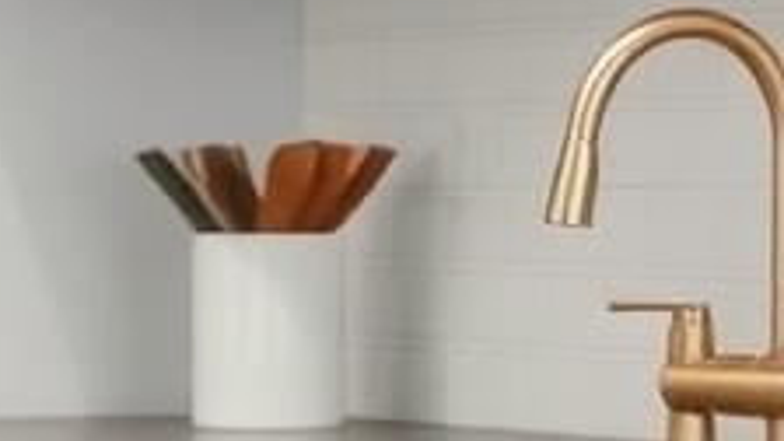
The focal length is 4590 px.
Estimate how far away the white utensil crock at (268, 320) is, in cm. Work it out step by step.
Edge pixels: (265, 233), (265, 431)
Physical size ≈ 19.1 cm
Apparent size = 431 - 233 = 198 px
Depth = focal length · physical size / apparent size = 4590 · 19.1 / 198 = 442.8 cm
